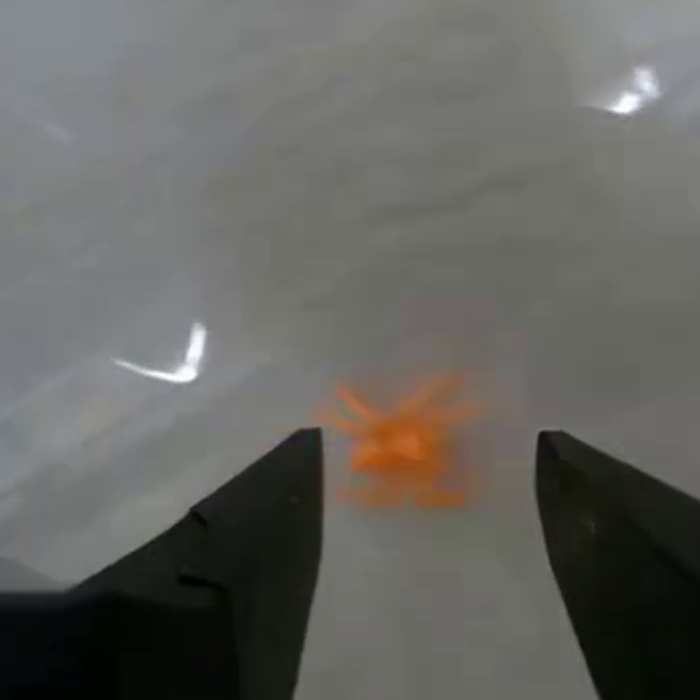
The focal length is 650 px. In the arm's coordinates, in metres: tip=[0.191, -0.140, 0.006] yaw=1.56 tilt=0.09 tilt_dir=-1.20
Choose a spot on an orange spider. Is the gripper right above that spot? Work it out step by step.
Orange spider: at (398, 444)
Spot straight below the gripper: (432, 416)
Offset right in the picture ~ -0.006 m
Offset up in the picture ~ -0.007 m
Picture right, in the arm's axes = (cos(yaw), sin(yaw)) = (cos(1.56), sin(1.56)) = (0.011, 1.000)
Picture up, in the arm's axes = (-sin(yaw), cos(yaw)) = (-1.000, 0.011)
Move = offset right * picture right + offset up * picture up = -0.006 * (0.011, 1.000) + (-0.007) * (-1.000, 0.011) = (0.007, -0.006) m
Goal = tip + move = (0.191, -0.140) + (0.007, -0.006) = (0.198, -0.146) m
Distance to move = sqrt(0.007**2 + (-0.006)**2) = 0.009 m
Lined up (within 0.02 m)? 0.009 < 0.02, so yes
